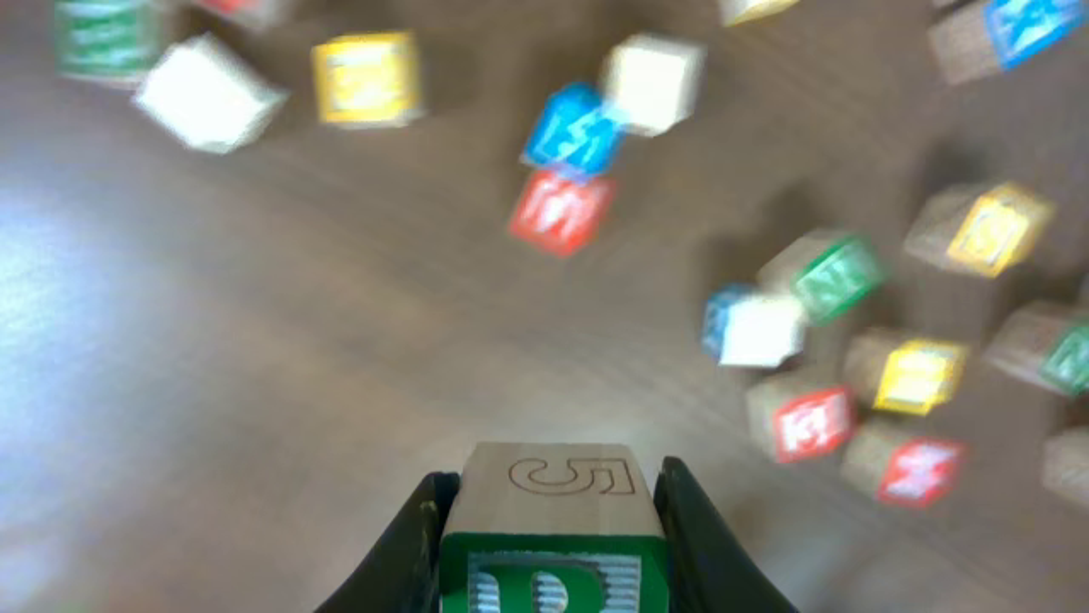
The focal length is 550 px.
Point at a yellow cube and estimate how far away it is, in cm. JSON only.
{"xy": [364, 65], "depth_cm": 22.7}
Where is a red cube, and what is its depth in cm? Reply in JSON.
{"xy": [562, 205], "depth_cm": 24.3}
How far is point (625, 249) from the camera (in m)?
0.28
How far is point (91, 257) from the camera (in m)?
0.26
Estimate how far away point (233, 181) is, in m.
0.26
